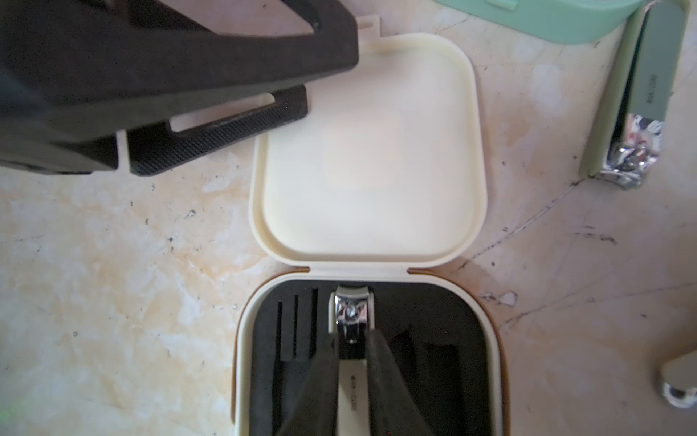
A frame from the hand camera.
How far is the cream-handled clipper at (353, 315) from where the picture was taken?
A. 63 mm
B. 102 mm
B. 102 mm
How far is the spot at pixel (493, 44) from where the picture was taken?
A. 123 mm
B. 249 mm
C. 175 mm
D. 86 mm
A. 123 mm
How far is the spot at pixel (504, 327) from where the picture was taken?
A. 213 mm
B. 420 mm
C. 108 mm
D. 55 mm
C. 108 mm
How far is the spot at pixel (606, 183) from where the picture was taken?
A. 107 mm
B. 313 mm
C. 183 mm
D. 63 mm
A. 107 mm
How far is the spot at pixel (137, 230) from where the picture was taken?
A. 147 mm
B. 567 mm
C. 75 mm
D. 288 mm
A. 147 mm
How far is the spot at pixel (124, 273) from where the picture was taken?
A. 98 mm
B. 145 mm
B. 145 mm
